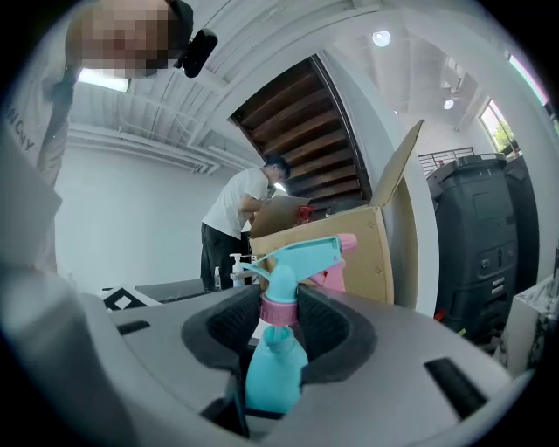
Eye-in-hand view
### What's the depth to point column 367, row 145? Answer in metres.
1.052 m.

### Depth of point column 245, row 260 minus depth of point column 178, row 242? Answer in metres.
-1.315 m.

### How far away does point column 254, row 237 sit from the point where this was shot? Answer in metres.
0.614 m.

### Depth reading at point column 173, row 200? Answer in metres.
1.901 m.

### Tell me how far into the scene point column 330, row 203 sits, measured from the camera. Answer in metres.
2.257 m.

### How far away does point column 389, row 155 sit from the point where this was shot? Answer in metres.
0.508 m.

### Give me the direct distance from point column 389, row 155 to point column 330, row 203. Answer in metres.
1.787 m.

